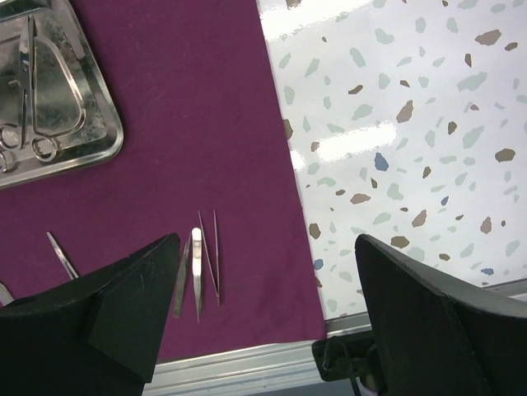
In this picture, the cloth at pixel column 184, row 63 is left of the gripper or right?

left

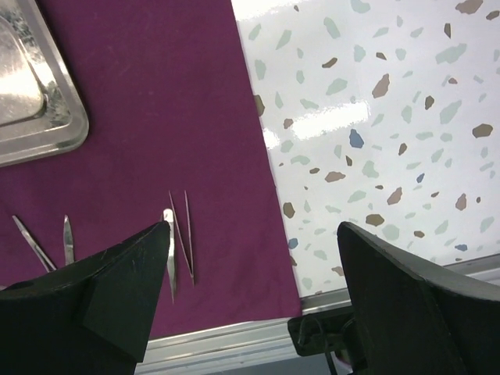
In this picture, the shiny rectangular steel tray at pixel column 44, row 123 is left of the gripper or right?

left

